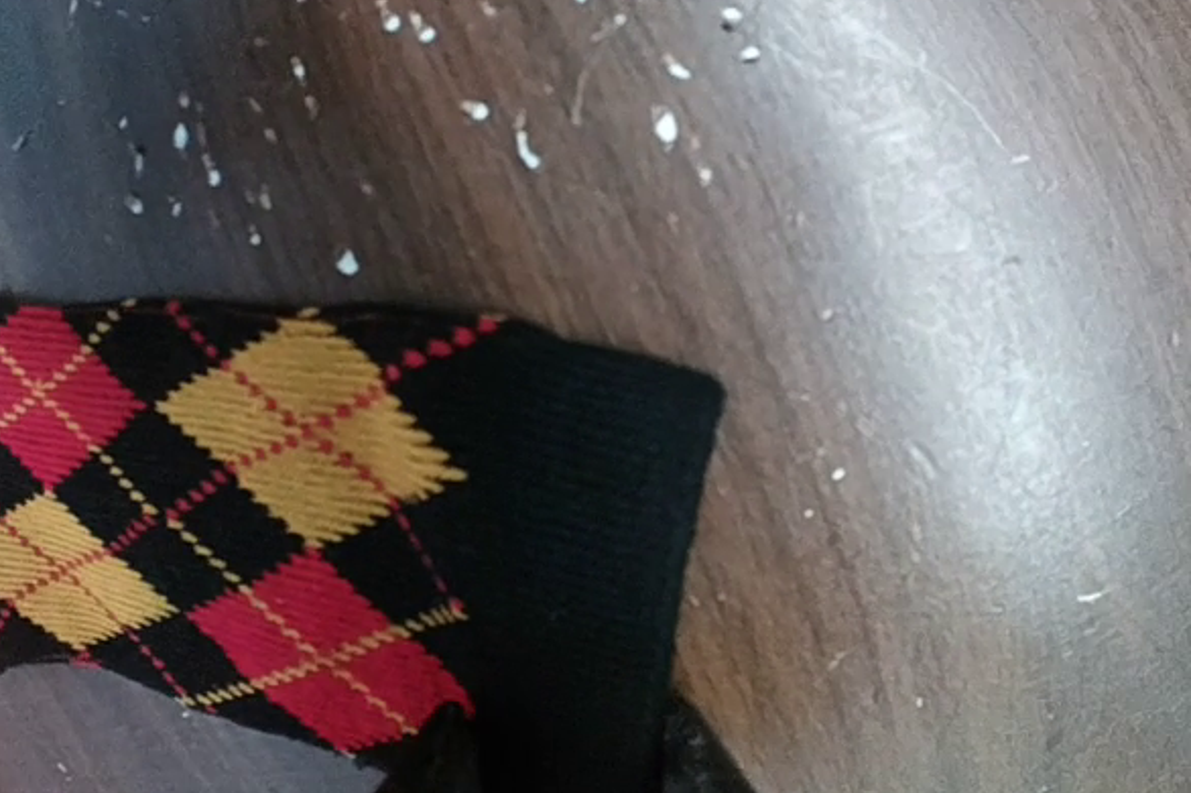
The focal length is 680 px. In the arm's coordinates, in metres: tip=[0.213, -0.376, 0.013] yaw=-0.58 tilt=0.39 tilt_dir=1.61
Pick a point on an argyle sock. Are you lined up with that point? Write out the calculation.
Argyle sock: pixel (330, 523)
Spot straight below the gripper: (565, 735)
Gap right in the picture ≈ -0.034 m
Gap up in the picture ≈ 0.032 m
Picture right, in the arm's axes = (cos(yaw), sin(yaw)) = (cos(-0.58), sin(-0.58)) = (0.836, -0.548)
Picture up, in the arm's axes = (-sin(yaw), cos(yaw)) = (0.548, 0.836)
Move = gap right × picture right + gap up × picture up = -0.034 × (0.836, -0.548) + 0.032 × (0.548, 0.836) = (-0.011, 0.045) m
Goal = tip + move = (0.213, -0.376) + (-0.011, 0.045) = (0.202, -0.331) m
Length of the move = √((-0.011)² + 0.045²) = 0.046 m
Lined up (within 0.02 m)? 0.046 ≥ 0.02, so no
